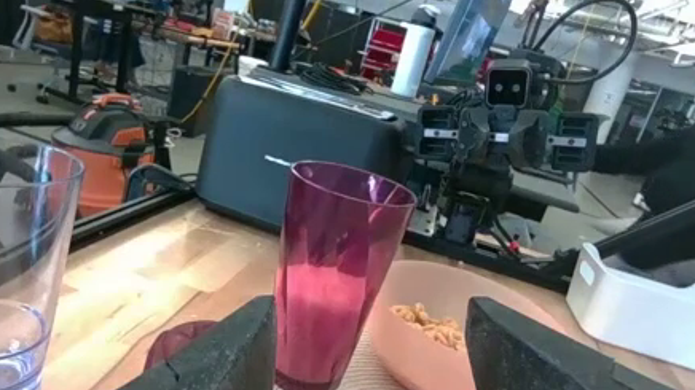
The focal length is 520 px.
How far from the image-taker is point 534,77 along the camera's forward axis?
58.5cm

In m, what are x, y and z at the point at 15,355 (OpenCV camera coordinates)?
(-0.185, 0.089, 0.273)

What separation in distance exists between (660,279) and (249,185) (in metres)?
0.60

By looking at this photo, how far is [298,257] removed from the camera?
0.34 metres

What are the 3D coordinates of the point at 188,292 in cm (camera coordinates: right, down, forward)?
(-14.8, 9.0, 47.0)

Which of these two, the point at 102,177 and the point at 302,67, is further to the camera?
the point at 102,177

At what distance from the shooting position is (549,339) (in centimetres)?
8.4

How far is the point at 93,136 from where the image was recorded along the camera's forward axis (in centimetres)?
220.8

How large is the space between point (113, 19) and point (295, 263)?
4.51m

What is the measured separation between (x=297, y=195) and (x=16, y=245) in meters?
0.16

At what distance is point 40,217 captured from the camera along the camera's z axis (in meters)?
0.25

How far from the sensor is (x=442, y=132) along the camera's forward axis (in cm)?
61.2

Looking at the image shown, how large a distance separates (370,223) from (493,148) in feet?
1.02

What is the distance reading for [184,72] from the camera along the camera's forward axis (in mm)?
4328

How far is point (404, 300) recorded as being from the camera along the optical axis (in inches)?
19.36

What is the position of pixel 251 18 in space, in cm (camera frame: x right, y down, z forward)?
(-96.4, -175.1, 520.3)

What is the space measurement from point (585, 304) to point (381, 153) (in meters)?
0.32

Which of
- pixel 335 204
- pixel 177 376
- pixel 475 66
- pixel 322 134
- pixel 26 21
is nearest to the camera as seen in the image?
pixel 177 376

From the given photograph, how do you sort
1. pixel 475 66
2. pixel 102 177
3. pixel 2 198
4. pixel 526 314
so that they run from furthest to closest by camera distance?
pixel 102 177 → pixel 475 66 → pixel 526 314 → pixel 2 198

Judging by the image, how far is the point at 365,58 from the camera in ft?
17.64

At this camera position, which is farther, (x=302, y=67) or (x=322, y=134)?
(x=302, y=67)

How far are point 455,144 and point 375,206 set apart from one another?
0.31 metres

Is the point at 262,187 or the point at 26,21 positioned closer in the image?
the point at 262,187
